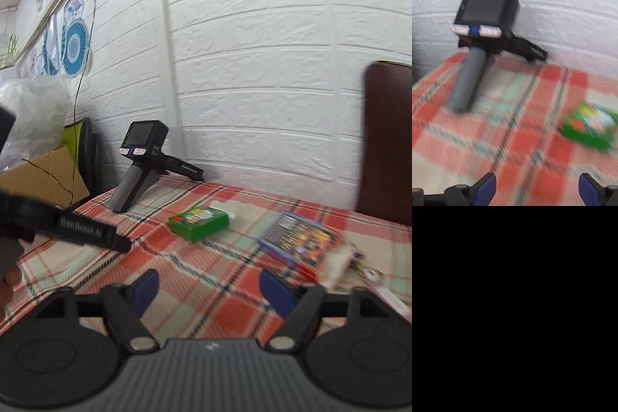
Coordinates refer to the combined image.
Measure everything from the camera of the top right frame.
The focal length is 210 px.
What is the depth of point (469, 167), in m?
0.222
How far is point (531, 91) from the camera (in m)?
0.320
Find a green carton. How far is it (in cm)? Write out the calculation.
Pixel: (591, 127)
Edges: (567, 114), (614, 134)
Span in the image = sqrt((614 - 567)**2 + (134 - 114)**2) = 51 px
Real span ~ 6.2 cm
Depth = focal length * real span / span in the image = 210 * 6.2 / 51 = 25.5 cm
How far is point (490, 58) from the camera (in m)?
0.311
